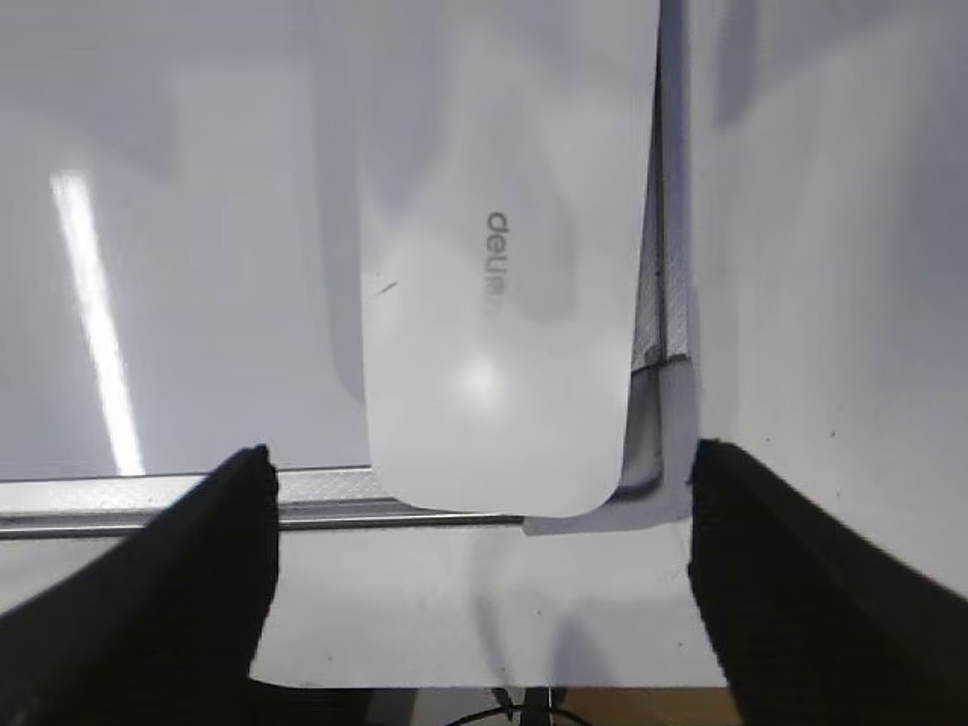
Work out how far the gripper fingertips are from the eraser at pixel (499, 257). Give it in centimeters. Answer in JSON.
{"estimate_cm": 6.3}

